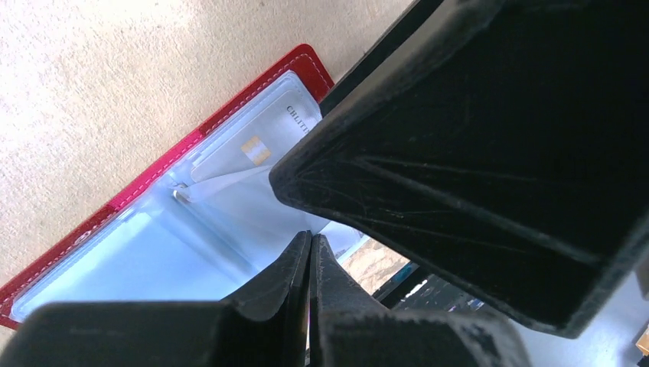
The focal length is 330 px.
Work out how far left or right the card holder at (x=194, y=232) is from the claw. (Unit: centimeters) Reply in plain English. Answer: I'd say 5.1 centimeters to the left.
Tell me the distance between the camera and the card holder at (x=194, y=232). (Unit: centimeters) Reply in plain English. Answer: Approximately 14.4 centimeters.
